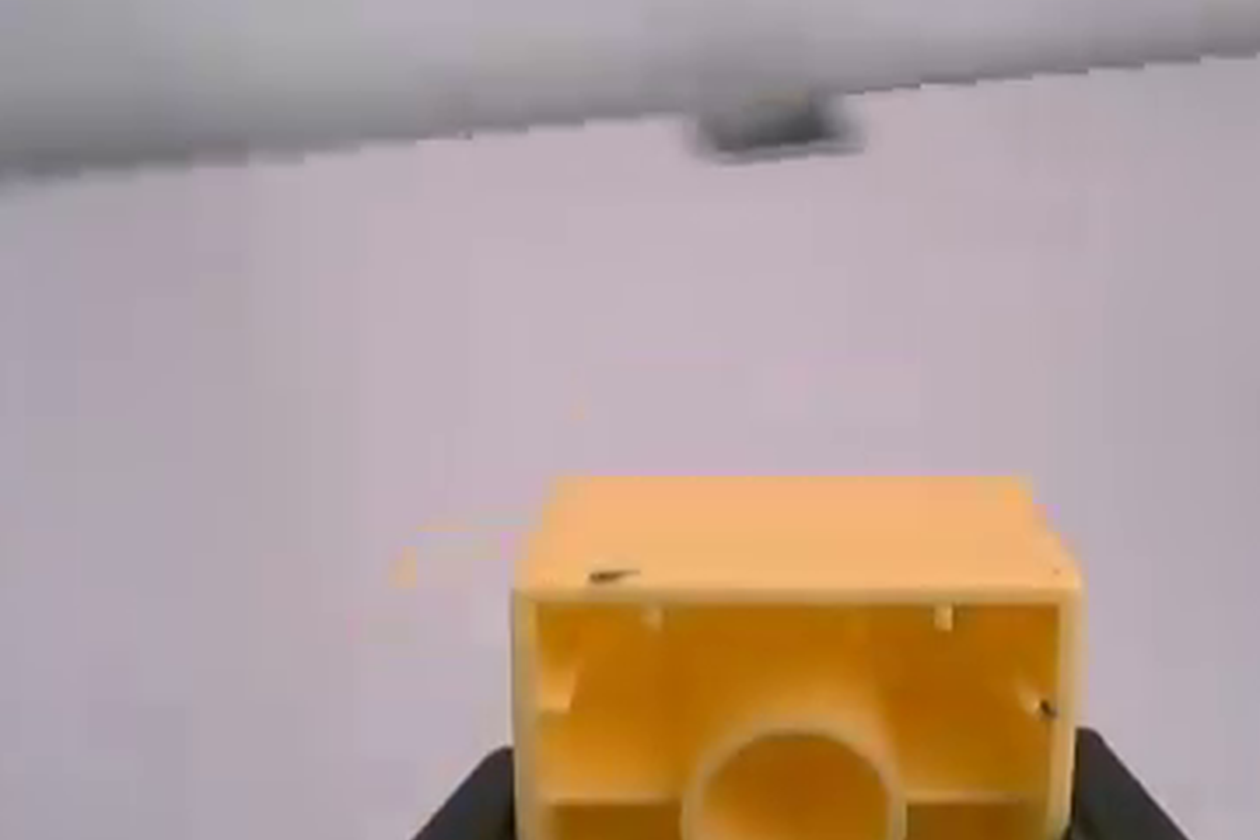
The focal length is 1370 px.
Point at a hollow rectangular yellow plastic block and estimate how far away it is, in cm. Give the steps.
Location: (796, 691)
Edges: (519, 813), (1065, 813)
Span in the image = 1065 − 519 = 546 px
Actual span ≈ 3.2 cm
Distance from the camera = focal length × actual span / span in the image = 1370 × 3.2 / 546 = 8.0 cm
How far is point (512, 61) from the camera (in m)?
0.497
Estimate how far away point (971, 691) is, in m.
0.078
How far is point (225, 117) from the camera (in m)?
0.461
